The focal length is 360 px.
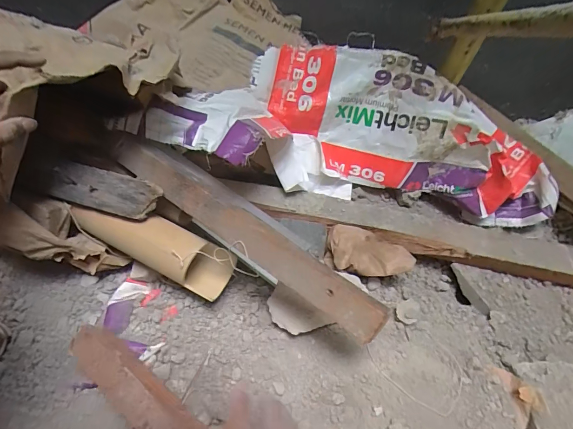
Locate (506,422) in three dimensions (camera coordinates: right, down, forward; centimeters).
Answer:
(26.1, 24.7, 42.5)

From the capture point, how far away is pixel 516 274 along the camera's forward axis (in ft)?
1.91

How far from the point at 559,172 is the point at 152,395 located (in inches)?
28.36

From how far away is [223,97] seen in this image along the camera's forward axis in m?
0.55

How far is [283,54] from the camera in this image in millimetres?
658

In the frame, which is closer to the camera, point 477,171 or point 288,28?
point 477,171

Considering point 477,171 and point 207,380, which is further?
point 477,171

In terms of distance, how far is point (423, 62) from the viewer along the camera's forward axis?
0.61 metres

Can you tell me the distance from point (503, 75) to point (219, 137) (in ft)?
2.35

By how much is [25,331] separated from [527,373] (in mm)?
679

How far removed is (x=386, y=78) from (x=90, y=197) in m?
0.51

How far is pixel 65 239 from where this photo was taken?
19.05 inches

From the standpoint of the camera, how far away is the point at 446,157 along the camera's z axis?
64.3 cm

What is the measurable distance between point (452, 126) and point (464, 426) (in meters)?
0.44

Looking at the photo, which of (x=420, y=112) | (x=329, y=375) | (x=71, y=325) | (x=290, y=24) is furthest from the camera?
(x=290, y=24)

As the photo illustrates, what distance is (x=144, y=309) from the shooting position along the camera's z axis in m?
0.51

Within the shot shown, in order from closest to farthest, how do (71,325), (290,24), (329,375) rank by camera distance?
(329,375) → (71,325) → (290,24)

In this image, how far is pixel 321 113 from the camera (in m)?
0.65

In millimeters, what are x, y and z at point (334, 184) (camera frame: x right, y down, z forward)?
(88, -55, 662)

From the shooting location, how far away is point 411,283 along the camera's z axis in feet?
1.91

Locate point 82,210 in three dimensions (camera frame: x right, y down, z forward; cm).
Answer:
(-27.3, -0.6, 48.2)

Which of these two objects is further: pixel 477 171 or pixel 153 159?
pixel 477 171

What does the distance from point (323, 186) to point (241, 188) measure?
15.7 cm
